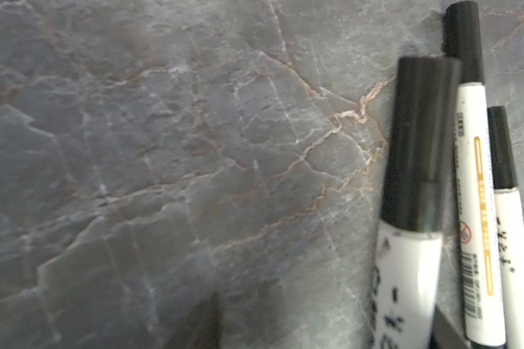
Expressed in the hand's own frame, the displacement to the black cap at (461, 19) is 0.07 meters to the right, 0.06 meters up and 0.09 meters forward.
